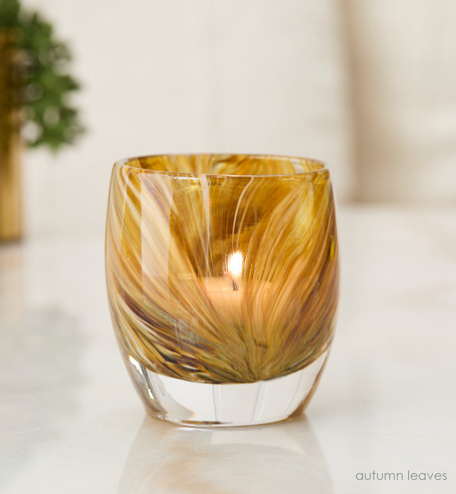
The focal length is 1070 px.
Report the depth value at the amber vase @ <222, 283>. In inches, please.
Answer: Roughly 13.0 inches.
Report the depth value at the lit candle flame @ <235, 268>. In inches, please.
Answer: Roughly 13.0 inches.
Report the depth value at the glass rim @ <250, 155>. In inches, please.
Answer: Roughly 15.5 inches.
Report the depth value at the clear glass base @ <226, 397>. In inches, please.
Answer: Roughly 13.4 inches.
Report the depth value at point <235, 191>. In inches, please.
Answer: Roughly 12.9 inches.
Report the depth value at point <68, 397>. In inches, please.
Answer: Roughly 15.6 inches.
